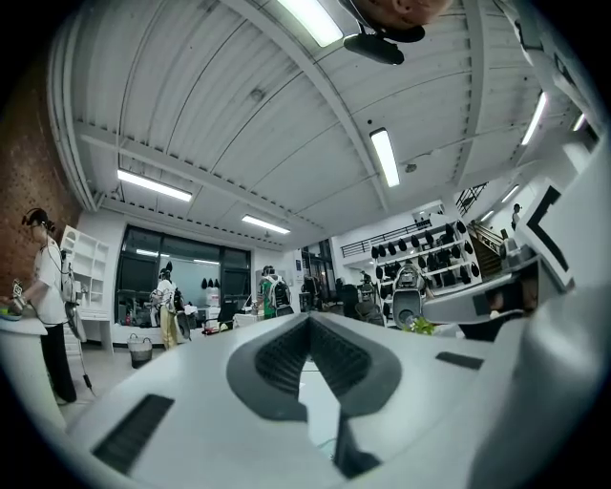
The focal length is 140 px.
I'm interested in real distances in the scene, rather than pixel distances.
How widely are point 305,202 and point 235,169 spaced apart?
5.033 feet

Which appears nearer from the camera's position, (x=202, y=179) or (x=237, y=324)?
(x=202, y=179)

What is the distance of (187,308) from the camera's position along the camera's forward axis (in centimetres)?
215.9

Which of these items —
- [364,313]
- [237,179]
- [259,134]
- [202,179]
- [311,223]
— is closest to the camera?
[259,134]

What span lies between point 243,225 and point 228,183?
1650 millimetres

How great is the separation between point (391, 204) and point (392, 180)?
5.321 feet

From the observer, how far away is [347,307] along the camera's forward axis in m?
3.233

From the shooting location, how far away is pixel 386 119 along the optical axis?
134.1 cm

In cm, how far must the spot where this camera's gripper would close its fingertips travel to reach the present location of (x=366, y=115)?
211.9

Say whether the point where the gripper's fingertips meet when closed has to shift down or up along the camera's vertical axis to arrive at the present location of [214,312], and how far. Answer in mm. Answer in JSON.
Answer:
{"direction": "down", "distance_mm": 1448}

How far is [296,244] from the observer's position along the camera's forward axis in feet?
16.671

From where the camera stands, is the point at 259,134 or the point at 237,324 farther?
the point at 237,324

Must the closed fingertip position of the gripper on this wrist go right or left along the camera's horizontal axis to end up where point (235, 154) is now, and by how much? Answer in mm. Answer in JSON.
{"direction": "left", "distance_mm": 977}

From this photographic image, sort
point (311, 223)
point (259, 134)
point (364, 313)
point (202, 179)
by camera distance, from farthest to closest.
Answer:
point (311, 223) > point (364, 313) > point (202, 179) > point (259, 134)

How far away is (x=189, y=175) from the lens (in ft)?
5.169

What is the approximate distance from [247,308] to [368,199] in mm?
3503

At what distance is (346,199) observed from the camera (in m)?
3.004

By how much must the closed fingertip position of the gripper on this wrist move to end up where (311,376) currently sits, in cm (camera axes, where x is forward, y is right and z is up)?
(28.6, 1.0, -41.1)

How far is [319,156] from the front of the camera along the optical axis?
1904 millimetres

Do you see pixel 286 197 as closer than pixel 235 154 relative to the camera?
No

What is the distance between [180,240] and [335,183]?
3.821m

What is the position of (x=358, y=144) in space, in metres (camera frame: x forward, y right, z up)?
(1.555, 0.658, 1.258)

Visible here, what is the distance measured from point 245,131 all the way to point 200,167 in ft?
3.060

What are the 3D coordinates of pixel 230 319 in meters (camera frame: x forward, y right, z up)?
(2.490, -1.517, -1.516)

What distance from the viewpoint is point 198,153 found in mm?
1483

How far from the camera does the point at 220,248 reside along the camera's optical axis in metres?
3.706

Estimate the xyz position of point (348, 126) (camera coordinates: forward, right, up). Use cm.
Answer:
(131.6, 47.5, 131.7)
